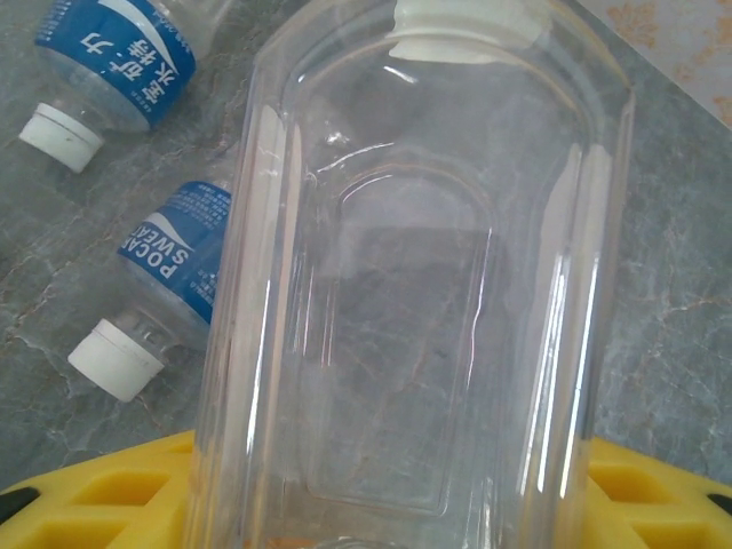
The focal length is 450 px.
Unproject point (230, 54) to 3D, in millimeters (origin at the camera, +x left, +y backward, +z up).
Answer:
(86, -296, 146)

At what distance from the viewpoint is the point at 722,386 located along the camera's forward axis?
0.286 metres

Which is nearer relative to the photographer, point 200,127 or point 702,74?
point 200,127

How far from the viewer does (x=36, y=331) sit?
209mm

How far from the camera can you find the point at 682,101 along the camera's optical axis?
39.1 centimetres

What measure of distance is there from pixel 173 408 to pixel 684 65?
55.7cm

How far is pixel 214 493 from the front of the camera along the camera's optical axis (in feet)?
0.210

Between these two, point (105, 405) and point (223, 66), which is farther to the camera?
point (223, 66)

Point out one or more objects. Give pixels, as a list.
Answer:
- clear bottle (412,287)

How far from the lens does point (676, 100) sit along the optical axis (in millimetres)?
390

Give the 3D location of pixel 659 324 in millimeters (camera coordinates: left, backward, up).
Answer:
(-197, -293, -32)

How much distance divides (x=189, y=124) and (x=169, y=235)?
122 millimetres

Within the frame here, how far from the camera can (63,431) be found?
7.76 inches

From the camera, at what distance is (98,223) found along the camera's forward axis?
0.235 meters

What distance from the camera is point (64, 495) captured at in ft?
0.202

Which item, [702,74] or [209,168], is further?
[702,74]

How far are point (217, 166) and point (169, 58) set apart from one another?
6.0 centimetres
